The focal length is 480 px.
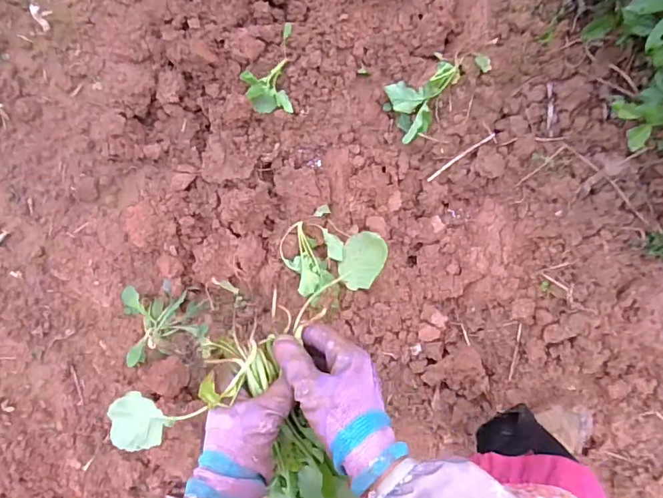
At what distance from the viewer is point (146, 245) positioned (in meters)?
1.064

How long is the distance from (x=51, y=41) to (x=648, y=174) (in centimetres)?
133.8

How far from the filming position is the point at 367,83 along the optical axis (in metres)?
1.049

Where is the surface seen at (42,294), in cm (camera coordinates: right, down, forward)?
(-67.5, 10.5, 111.0)

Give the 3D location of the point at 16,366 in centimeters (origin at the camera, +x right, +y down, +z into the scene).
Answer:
(-74.5, 27.7, 112.5)

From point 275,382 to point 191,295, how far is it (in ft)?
2.332

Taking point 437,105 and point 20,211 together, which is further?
point 20,211

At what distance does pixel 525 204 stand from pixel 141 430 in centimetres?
83.8

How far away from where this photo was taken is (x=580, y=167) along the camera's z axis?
94.7 centimetres

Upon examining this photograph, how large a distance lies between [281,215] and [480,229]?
44.6 cm

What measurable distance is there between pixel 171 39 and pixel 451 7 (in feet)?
2.040

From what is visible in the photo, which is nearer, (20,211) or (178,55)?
(178,55)

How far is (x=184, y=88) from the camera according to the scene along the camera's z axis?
42.24 inches

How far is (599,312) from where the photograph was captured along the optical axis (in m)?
0.964

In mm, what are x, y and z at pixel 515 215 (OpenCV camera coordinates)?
(390, -71, 1008)

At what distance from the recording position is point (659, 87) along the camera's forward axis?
0.813 meters

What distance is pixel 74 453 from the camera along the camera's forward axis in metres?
1.109

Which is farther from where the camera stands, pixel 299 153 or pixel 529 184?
pixel 299 153

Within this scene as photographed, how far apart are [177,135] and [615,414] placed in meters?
1.107

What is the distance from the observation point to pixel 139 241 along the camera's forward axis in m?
1.078

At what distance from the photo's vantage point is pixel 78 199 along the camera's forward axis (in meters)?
1.102
